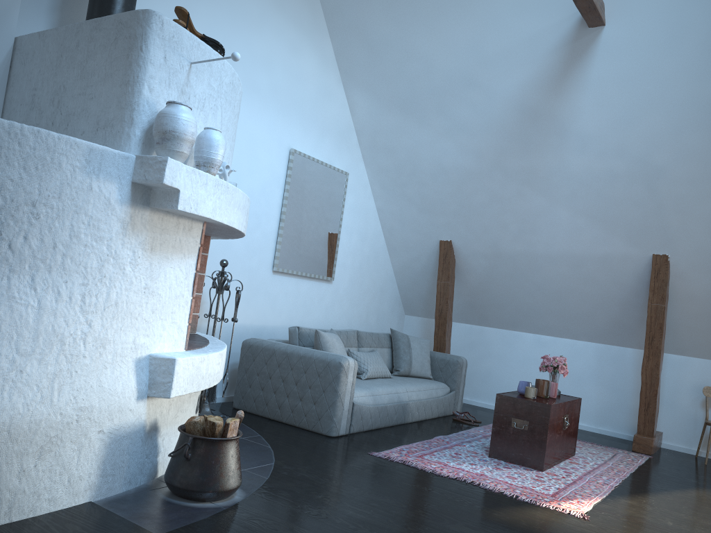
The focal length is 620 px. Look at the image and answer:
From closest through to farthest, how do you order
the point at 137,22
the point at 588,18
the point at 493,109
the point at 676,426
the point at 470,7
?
the point at 137,22
the point at 588,18
the point at 470,7
the point at 493,109
the point at 676,426

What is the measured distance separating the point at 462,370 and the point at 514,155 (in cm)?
228

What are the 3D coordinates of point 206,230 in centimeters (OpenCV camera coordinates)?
(-95, -23, 392)

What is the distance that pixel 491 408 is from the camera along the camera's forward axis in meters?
7.26

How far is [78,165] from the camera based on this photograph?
8.84ft

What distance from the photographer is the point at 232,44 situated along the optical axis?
5.21 meters

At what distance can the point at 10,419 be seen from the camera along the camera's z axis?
2.40 meters

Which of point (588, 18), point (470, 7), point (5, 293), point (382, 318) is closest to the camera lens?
point (5, 293)

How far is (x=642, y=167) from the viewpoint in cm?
538

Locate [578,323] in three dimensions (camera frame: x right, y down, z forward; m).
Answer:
(2.42, 0.61, 6.69)

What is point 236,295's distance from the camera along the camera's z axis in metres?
4.99

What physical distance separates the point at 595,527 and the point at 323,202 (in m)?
4.00

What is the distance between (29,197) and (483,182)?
15.2 feet

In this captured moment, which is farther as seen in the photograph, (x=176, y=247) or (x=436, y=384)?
(x=436, y=384)

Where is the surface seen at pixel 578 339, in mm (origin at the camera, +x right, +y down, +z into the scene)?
(2469, 803, 6811)

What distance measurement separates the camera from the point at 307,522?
2870 millimetres

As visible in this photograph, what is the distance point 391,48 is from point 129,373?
4274 millimetres

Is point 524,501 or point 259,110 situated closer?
point 524,501

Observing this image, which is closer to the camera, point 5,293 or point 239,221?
point 5,293

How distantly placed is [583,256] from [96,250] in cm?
486

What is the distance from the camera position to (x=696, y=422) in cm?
611

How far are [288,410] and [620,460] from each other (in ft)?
9.42

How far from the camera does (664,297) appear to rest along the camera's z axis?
18.8 feet
